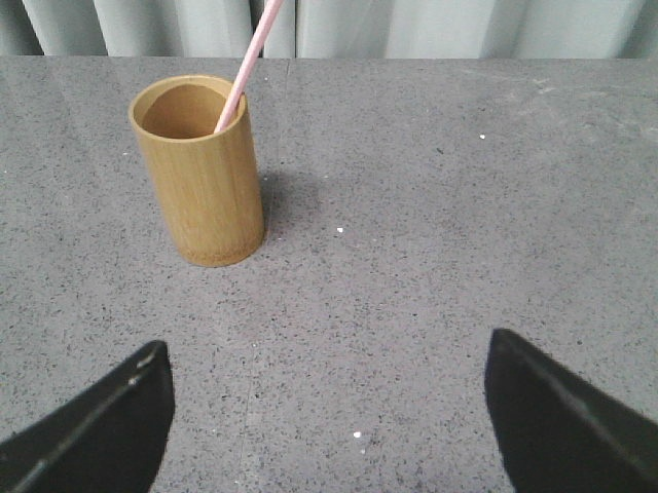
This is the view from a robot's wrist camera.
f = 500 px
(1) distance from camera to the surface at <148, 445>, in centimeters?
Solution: 9.7 centimeters.
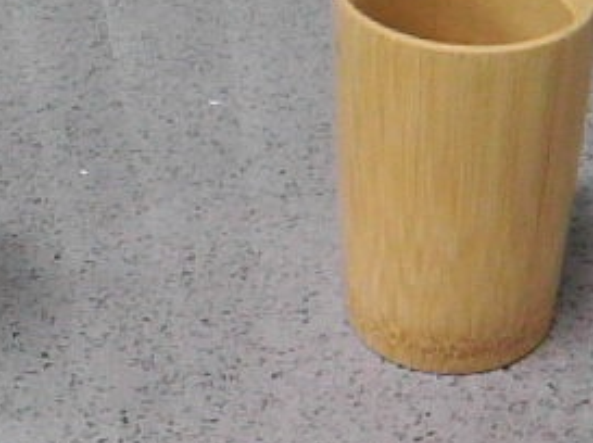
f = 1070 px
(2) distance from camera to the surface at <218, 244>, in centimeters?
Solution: 41.7 centimeters.
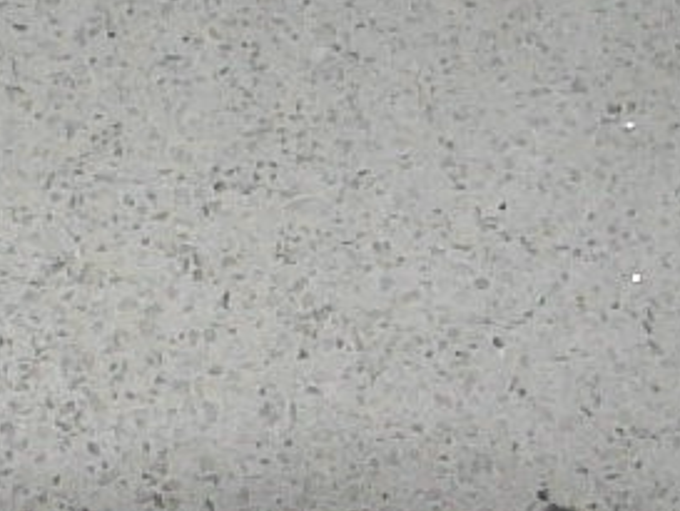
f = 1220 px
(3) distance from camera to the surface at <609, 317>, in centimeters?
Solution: 26.8 centimeters.
